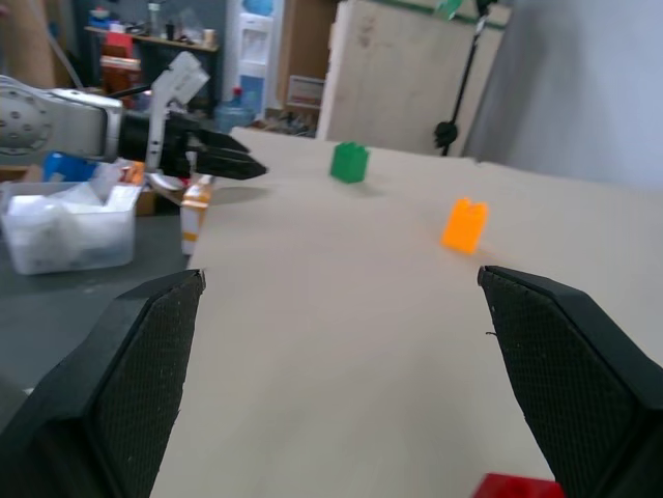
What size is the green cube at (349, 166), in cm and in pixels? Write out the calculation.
True size ≈ 4.8 cm
Edges: (346, 181), (354, 143)
Size in the image = √((354 − 346)² + (181 − 143)²) = 39 px
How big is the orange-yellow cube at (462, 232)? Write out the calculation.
True size ≈ 4.4 cm
Edges: (456, 249), (473, 204)
Size in the image = √((473 − 456)² + (249 − 204)²) = 48 px
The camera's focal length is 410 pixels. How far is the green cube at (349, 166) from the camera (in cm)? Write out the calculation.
Distance from the camera = focal length × true size / size in the image = 410 × 4.8 / 39 = 50.5 cm
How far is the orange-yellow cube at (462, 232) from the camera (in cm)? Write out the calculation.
Distance from the camera = focal length × true size / size in the image = 410 × 4.4 / 48 = 37.6 cm
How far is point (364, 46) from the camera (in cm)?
108.0
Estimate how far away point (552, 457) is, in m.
0.07
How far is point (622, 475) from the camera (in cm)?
5.9
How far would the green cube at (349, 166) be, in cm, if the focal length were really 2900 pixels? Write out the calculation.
Distance from the camera = focal length × true size / size in the image = 2900 × 4.8 / 39 = 356.9 cm
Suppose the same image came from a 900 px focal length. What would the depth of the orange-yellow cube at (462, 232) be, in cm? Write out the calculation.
Distance from the camera = focal length × true size / size in the image = 900 × 4.4 / 48 = 82.5 cm
